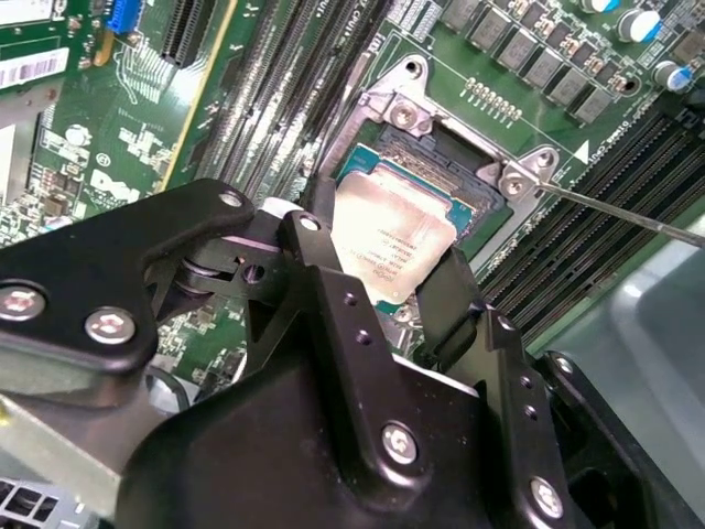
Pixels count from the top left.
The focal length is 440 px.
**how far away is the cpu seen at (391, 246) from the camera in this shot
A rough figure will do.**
15 cm

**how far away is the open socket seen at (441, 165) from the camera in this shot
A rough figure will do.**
15 cm

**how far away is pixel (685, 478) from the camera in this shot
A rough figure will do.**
13 cm

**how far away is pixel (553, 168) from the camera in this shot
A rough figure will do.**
15 cm

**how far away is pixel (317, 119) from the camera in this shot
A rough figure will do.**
15 cm

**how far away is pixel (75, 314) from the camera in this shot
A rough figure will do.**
6 cm

